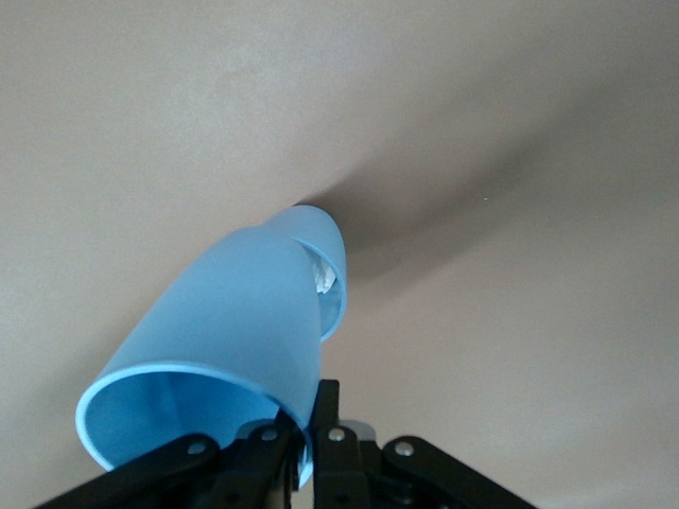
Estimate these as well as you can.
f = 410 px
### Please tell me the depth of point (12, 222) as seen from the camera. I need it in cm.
Approx. 35.5 cm

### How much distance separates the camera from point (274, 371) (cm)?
Approx. 12.5 cm

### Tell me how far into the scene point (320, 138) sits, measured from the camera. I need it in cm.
Approx. 30.9 cm

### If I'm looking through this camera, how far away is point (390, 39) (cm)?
Approx. 28.0 cm

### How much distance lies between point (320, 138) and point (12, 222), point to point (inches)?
Approx. 11.1 in

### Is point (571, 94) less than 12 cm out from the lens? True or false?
False

